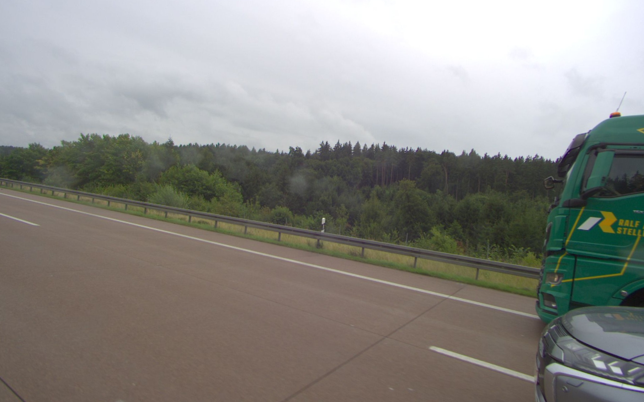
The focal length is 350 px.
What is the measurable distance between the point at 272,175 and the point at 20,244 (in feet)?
201

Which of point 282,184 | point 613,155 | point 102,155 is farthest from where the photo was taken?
point 102,155

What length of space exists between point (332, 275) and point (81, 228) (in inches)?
331

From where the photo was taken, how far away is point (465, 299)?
7.92m

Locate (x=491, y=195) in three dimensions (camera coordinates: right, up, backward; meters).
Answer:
(33.92, 1.15, -70.01)

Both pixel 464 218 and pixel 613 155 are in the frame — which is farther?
pixel 464 218

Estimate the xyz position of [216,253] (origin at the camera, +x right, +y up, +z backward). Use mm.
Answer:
(-2961, -1429, -9806)

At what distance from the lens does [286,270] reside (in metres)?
8.66

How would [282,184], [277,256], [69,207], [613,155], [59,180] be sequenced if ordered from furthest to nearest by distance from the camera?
1. [59,180]
2. [282,184]
3. [69,207]
4. [277,256]
5. [613,155]

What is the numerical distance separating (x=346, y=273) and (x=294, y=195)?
6769 centimetres

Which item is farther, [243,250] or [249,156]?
[249,156]

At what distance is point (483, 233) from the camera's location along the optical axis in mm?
68680

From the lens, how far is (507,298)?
8.90 m

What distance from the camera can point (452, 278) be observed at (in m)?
10.8

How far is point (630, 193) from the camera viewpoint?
4.96 metres

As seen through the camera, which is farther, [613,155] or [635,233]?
[613,155]

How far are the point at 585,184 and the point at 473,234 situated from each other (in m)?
75.7

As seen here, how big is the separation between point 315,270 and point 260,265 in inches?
57.8

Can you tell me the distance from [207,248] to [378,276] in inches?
202

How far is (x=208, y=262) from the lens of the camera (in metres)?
8.20

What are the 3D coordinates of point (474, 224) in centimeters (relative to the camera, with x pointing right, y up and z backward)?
(3306, -502, -7556)

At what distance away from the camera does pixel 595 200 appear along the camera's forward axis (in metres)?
5.24

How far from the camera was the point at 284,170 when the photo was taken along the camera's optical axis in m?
64.4
